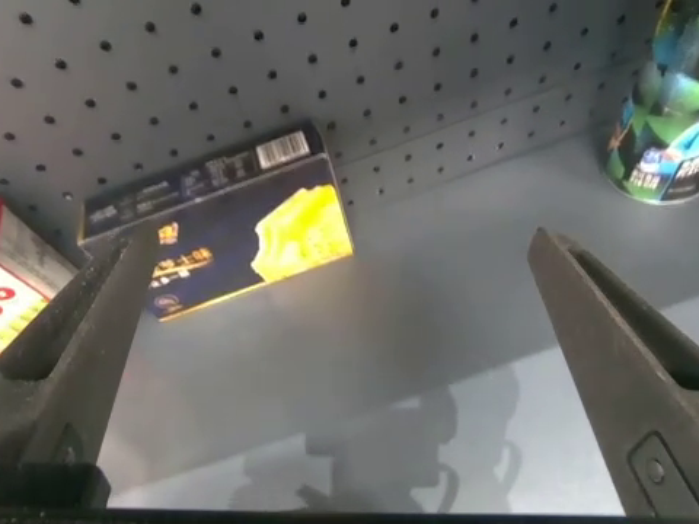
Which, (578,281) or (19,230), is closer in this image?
(578,281)

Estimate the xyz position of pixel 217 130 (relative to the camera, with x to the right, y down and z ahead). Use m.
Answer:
(-0.081, -0.080, 0.290)

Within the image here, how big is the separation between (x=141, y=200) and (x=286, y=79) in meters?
0.11

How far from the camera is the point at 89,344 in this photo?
83mm

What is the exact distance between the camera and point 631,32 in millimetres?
334

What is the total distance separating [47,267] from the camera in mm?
288

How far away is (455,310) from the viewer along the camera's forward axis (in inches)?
12.77

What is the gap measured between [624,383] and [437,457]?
0.20 meters

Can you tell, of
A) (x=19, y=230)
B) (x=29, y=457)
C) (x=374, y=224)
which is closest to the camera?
(x=29, y=457)

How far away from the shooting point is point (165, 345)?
0.34 m

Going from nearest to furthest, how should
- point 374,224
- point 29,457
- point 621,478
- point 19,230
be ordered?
point 29,457 → point 621,478 → point 19,230 → point 374,224

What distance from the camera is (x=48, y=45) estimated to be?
0.22 meters

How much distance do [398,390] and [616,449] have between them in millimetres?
210

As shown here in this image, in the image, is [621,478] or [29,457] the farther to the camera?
[621,478]

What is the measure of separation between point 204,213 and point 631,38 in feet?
0.99

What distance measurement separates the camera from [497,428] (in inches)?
10.94

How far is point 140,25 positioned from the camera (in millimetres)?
227

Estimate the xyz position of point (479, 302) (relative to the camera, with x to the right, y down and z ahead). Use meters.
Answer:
(0.084, 0.026, 0.325)

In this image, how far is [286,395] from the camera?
0.31 m

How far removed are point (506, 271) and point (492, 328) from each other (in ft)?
0.14

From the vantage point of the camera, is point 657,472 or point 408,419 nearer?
point 657,472

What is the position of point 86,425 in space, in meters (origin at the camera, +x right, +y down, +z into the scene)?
(-0.047, 0.029, 0.082)
